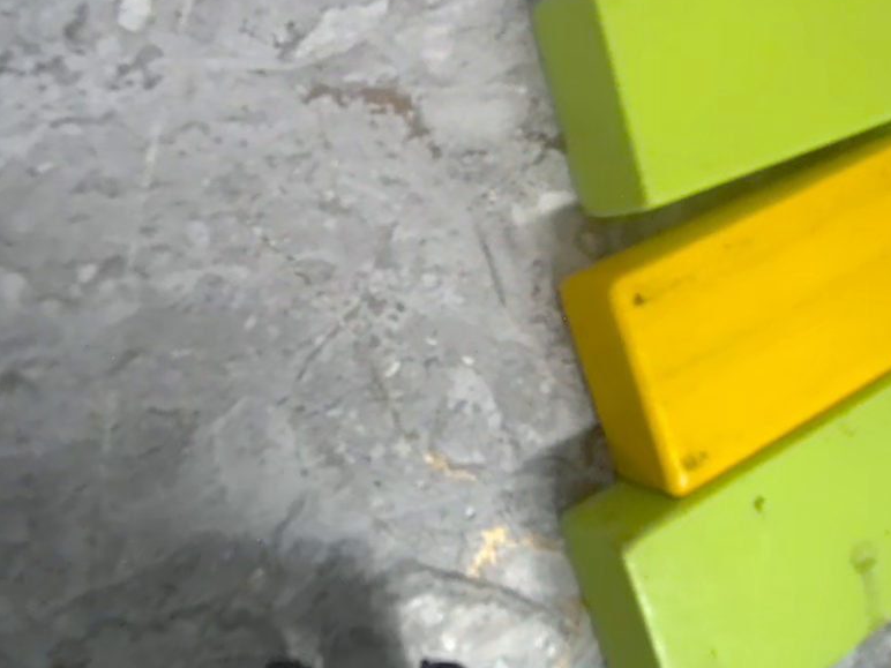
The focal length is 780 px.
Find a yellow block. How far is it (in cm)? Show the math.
Location: (750, 315)
Edges: (725, 206), (819, 412)
Size in the image = √((819 − 725)² + (412 − 206)²) = 226 px
True size ≈ 2.9 cm
Distance = focal length × true size ÷ size in the image = 780 × 2.9 ÷ 226 = 10.0 cm
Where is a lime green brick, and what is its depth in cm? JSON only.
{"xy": [735, 584], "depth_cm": 9.8}
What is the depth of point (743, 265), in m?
0.10
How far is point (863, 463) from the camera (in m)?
0.10
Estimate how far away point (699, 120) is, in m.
0.10
